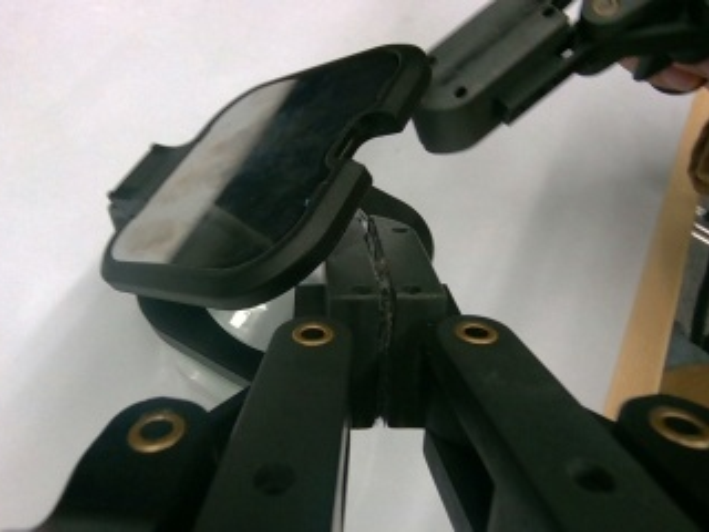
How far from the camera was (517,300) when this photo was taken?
0.24m

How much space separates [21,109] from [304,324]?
241 millimetres

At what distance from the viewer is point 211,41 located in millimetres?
281

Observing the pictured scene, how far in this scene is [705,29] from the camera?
0.11 meters

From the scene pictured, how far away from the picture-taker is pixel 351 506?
0.621 ft

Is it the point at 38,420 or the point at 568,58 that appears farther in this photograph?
the point at 38,420

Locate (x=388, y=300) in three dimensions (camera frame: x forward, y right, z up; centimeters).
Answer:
(8.8, 0.6, -0.6)

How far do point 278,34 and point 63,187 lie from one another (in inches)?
6.19

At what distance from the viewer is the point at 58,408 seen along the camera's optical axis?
7.17 inches

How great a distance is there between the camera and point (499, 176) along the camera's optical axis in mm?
278

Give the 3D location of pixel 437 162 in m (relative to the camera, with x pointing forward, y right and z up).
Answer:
(0.274, 0.046, 0.058)

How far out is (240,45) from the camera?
28.4 centimetres

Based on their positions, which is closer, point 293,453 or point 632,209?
point 293,453

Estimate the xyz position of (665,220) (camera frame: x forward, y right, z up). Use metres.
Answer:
(0.288, 0.181, 0.027)

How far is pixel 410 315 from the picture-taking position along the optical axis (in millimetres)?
86

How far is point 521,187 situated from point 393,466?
17.0 centimetres

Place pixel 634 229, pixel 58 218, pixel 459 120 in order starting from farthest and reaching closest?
1. pixel 634 229
2. pixel 58 218
3. pixel 459 120

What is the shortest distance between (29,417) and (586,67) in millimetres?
221

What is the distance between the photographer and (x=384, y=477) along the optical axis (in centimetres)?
19.7

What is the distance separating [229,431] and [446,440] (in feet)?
0.12

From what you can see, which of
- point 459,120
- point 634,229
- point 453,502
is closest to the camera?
point 453,502

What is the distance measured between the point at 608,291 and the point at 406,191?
0.12 m

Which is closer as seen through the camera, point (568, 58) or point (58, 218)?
point (568, 58)
